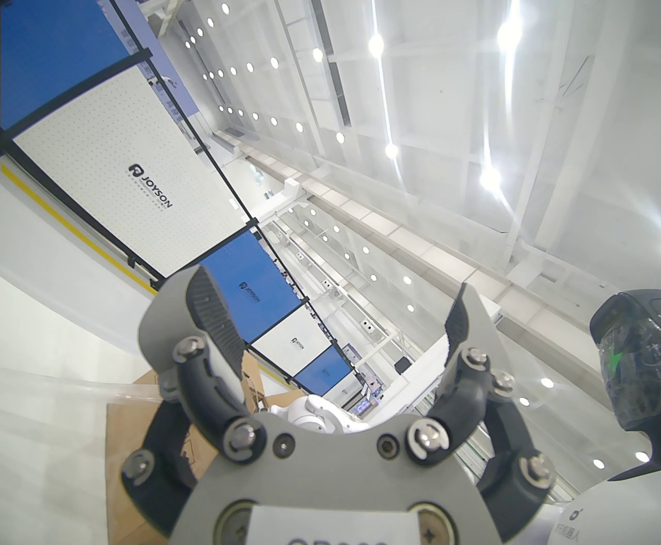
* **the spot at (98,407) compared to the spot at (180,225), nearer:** The spot at (98,407).
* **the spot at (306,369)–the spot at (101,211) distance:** 3.74 metres.
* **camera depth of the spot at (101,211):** 1.81 metres.
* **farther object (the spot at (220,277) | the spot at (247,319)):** The spot at (247,319).
